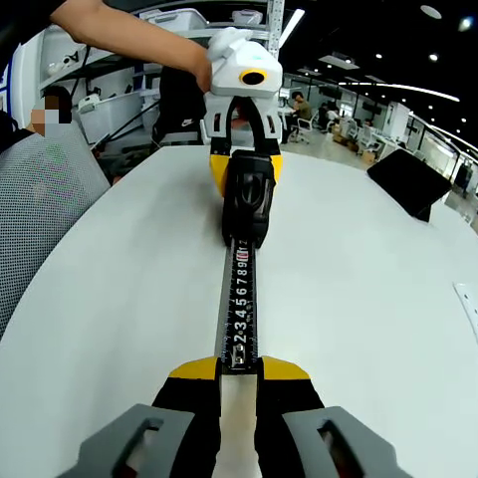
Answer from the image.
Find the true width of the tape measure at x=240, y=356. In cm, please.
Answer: Roughly 2.1 centimetres
